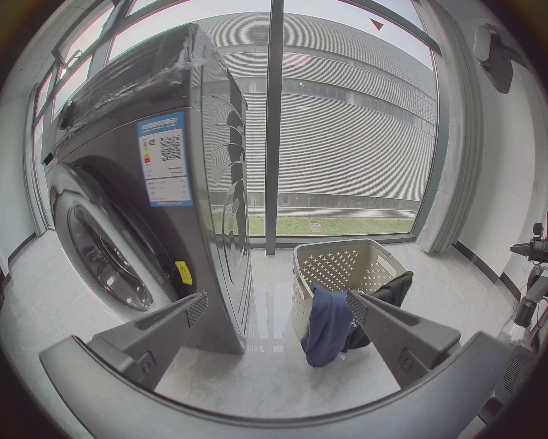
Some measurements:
Of the spot at (327, 124) and the spot at (347, 341), the one in front from the camera's view is the spot at (347, 341).
The image puts the spot at (321, 337) at a depth of 29.6cm.
The spot at (354, 223) appears at a camera distance of 112.9cm.
The spot at (391, 283) appears at a camera distance of 36.0cm.
The camera's distance to the spot at (229, 141) comes out to 27.4cm.
The estimated depth of the spot at (193, 117) from the camera is 13.2cm.
The vector from the spot at (391, 283) to the spot at (229, 141) has a length of 58.1cm.
